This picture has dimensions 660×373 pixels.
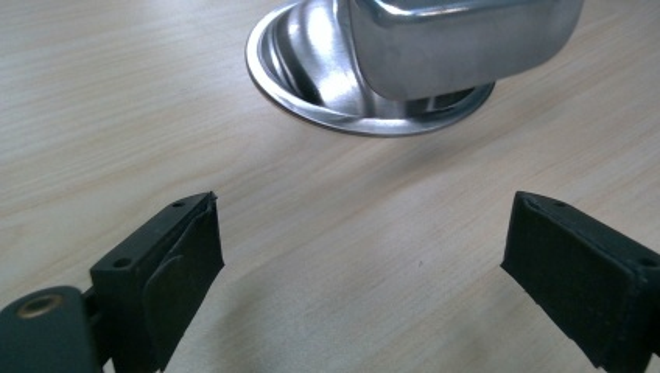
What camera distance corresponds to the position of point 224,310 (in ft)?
0.388

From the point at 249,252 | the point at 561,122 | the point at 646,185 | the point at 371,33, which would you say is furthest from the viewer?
the point at 561,122

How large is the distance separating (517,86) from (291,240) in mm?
156

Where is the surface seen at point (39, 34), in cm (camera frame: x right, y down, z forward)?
(-17.7, -9.3, 20.4)

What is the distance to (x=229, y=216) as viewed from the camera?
0.139 meters

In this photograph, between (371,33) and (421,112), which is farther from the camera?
(421,112)

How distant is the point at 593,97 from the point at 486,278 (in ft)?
0.454

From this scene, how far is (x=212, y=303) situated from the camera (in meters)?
0.119

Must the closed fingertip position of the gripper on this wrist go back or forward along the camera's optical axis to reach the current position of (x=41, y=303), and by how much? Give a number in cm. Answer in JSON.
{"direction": "back", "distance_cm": 5.6}

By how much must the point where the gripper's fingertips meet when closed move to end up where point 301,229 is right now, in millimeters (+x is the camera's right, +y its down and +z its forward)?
(-21, 10, 23)

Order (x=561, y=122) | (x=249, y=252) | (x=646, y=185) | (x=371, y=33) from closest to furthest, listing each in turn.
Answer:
1. (x=371, y=33)
2. (x=249, y=252)
3. (x=646, y=185)
4. (x=561, y=122)

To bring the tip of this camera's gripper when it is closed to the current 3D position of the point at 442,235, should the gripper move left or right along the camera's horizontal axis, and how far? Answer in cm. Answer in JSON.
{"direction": "right", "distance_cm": 3.6}

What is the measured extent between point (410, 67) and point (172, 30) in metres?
0.172

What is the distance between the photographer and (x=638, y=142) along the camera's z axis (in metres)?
0.169

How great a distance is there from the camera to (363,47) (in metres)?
0.111

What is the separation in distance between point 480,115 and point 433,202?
0.064m

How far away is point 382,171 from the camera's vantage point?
0.154 m

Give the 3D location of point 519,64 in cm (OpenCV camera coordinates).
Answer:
(7.0, -4.6, 12.5)

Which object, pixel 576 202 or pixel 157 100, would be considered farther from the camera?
pixel 157 100

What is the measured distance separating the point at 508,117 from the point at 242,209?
142mm

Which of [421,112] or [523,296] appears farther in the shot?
[421,112]

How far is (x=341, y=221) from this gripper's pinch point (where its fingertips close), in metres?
0.027

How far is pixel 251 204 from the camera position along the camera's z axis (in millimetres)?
143

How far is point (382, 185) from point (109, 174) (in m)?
0.121

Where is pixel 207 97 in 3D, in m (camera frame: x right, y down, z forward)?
(-0.065, -0.048, 0.180)

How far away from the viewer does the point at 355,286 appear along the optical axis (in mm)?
124

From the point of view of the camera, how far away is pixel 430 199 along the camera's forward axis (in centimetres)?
14.6
